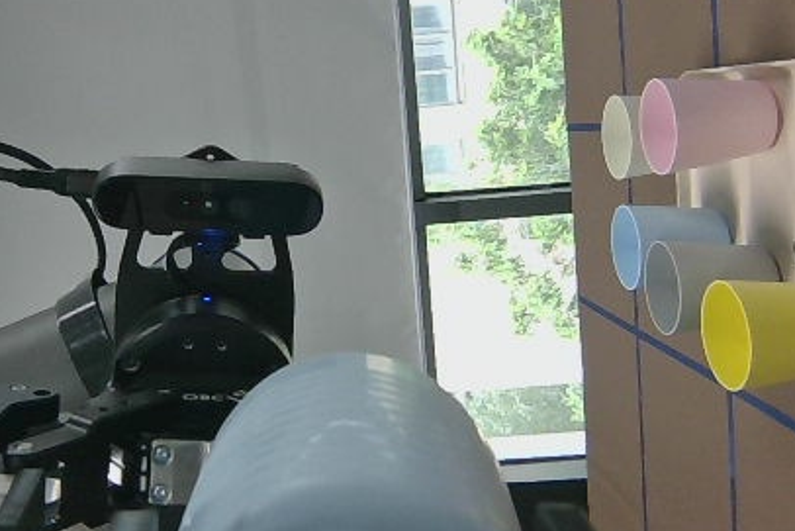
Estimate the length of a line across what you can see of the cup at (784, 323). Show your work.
True size ≈ 6.6 cm
Opposite edges: (784, 283), (784, 381)
Size in pixels = 381 - 283 = 98 px
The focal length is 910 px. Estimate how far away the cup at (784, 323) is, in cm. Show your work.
Depth = focal length · true size / size in pixels = 910 · 6.6 / 98 = 61.3 cm
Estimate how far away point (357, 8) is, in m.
2.154
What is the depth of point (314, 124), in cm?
219.3
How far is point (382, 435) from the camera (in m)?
0.154
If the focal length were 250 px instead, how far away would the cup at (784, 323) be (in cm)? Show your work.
Depth = focal length · true size / size in pixels = 250 · 6.6 / 98 = 16.8 cm
